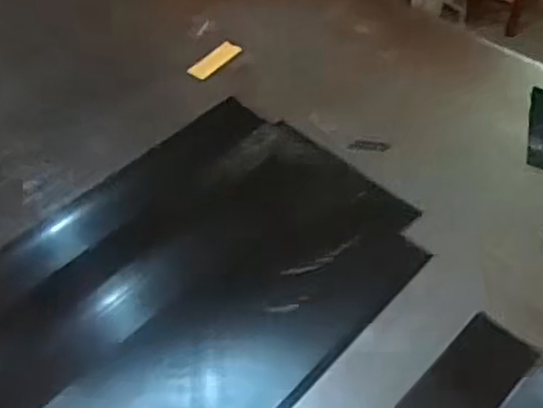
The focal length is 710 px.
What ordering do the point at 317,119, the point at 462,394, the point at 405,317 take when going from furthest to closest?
the point at 317,119 > the point at 405,317 > the point at 462,394

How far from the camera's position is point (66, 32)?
992mm

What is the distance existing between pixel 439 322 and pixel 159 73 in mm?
490

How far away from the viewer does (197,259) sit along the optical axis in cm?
71.9

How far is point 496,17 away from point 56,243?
5.912 feet

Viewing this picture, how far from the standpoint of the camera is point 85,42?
0.975 meters

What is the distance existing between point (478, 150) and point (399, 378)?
32.3 centimetres

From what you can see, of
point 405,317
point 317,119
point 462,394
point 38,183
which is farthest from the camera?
point 317,119

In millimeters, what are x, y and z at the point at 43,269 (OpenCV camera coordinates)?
(-222, 64, 690)

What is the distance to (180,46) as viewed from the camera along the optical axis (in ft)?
3.132

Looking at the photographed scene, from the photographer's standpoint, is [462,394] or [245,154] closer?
[462,394]

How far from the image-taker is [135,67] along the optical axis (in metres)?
0.928

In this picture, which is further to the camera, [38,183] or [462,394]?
[38,183]

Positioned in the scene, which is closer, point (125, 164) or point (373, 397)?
point (373, 397)

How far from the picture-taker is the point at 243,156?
793 millimetres

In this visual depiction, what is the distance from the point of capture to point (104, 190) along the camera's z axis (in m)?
0.759

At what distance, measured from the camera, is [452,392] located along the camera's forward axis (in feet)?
1.896

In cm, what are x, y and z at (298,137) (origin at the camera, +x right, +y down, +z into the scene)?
(3.1, -7.5, 80.9)

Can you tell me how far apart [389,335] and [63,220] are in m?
0.346

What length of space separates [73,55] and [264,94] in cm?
28.3

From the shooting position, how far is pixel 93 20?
3.317ft

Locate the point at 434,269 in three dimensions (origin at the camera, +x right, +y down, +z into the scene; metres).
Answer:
(0.155, 0.063, 0.676)

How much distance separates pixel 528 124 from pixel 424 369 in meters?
0.378
